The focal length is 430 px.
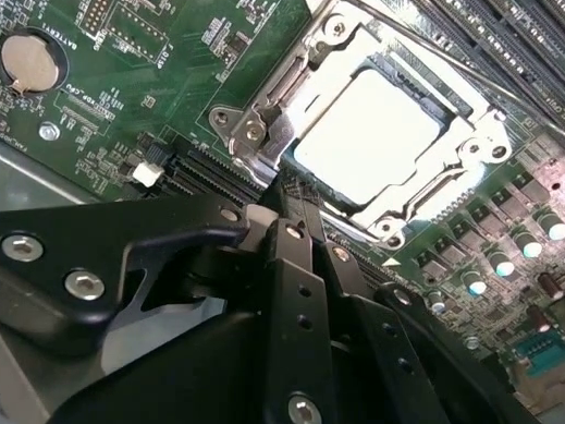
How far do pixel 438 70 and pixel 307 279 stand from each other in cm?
9.9

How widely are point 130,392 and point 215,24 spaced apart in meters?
0.126

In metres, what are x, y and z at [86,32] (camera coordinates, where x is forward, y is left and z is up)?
(0.149, 0.069, 0.063)

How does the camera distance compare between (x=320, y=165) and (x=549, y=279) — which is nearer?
(x=320, y=165)

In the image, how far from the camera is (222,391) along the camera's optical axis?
6.7cm

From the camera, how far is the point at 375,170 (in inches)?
6.69

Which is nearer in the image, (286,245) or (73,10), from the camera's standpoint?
(286,245)

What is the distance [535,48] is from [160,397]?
0.160 metres

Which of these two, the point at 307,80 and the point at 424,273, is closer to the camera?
the point at 307,80

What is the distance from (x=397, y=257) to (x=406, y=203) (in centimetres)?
3.3

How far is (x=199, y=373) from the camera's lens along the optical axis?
6.8 cm

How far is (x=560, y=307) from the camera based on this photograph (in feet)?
0.701

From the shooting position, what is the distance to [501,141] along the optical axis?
6.69 inches

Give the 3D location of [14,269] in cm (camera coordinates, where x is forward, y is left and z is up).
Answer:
(6.4, 4.2, -0.9)

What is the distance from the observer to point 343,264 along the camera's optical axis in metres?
0.121

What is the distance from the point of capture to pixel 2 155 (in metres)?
0.168

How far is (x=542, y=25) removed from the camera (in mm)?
147
